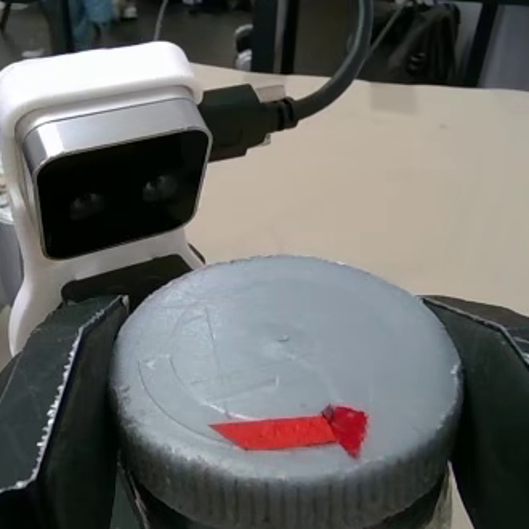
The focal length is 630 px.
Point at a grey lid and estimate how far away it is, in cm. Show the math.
Position in the image: (281, 356)
Edge pixels: (115, 402), (459, 388)
Size in pixels = √((459 − 115)² + (402 − 388)²) = 344 px
True size ≈ 4.3 cm
Distance from the camera = focal length × true size ÷ size in pixels = 630 × 4.3 ÷ 344 = 7.9 cm
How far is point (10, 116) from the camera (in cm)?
13.5
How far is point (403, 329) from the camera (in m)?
0.087
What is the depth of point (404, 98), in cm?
63.4
